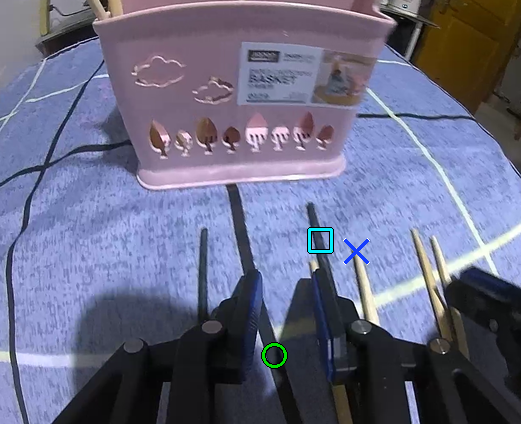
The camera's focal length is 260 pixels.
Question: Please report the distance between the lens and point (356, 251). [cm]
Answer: 14.0

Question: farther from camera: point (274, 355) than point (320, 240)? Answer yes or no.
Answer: No

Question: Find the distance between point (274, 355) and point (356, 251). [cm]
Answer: 7.3

